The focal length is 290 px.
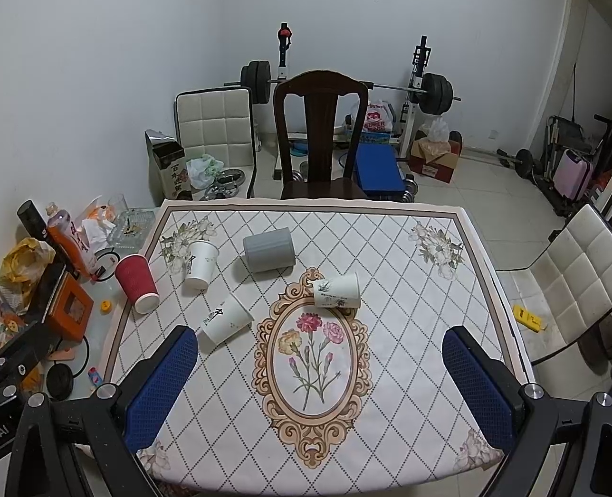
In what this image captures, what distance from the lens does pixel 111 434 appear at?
5.0 centimetres

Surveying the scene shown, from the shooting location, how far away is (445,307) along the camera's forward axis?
0.577m

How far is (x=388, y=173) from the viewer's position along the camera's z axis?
5.867ft

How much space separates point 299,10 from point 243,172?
53.51 inches

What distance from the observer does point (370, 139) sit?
201.7cm

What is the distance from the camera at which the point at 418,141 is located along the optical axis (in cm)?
203.5

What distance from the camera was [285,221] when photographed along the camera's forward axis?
749mm

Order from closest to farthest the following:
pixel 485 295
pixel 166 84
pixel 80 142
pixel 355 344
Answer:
pixel 355 344 < pixel 485 295 < pixel 80 142 < pixel 166 84

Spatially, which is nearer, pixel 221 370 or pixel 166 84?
pixel 221 370

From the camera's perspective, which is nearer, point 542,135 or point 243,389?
point 243,389

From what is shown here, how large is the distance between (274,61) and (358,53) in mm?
646

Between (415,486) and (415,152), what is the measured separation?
7.242 ft

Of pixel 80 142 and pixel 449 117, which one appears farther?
pixel 449 117

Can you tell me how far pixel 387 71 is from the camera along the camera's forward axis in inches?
76.86

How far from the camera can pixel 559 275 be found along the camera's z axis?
0.826 meters

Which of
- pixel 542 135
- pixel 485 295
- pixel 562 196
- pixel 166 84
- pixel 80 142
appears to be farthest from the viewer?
pixel 542 135

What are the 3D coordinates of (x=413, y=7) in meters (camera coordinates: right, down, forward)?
(0.774, -1.804, 1.525)

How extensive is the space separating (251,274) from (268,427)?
328 millimetres

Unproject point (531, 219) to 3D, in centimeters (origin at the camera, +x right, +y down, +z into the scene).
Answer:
(186.8, -23.6, 189.6)

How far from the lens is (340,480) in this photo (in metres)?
0.359

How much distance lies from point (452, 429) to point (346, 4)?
237.8cm

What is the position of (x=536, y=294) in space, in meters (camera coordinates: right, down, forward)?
(0.937, 0.194, 0.913)

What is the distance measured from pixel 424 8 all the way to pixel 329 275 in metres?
2.224
